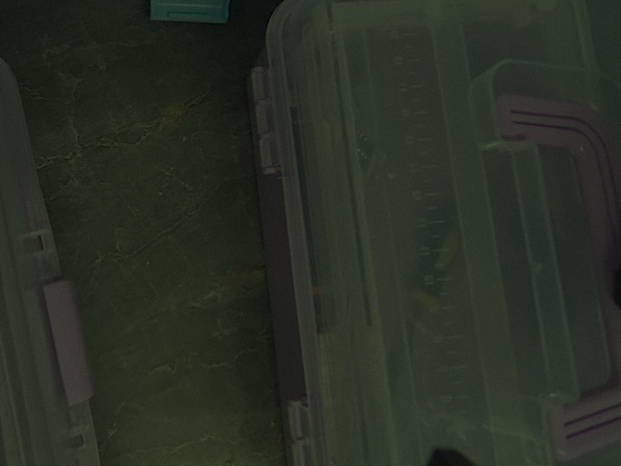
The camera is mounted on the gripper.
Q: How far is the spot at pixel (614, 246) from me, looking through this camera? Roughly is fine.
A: 0.26 meters
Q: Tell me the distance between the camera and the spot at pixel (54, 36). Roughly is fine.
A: 0.30 meters
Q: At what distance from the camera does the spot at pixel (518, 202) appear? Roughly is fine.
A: 0.25 meters
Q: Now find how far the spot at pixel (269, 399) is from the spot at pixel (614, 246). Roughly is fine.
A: 0.18 meters
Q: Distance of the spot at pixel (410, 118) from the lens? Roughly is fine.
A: 0.24 meters
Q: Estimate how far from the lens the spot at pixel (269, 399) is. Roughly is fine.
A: 0.34 meters
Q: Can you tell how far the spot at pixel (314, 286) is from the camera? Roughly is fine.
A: 0.23 meters
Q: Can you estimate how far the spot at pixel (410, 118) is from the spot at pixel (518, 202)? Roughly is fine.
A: 0.05 meters
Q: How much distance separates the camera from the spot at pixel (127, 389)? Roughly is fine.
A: 0.30 meters
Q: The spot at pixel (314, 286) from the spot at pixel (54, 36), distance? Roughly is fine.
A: 0.21 meters
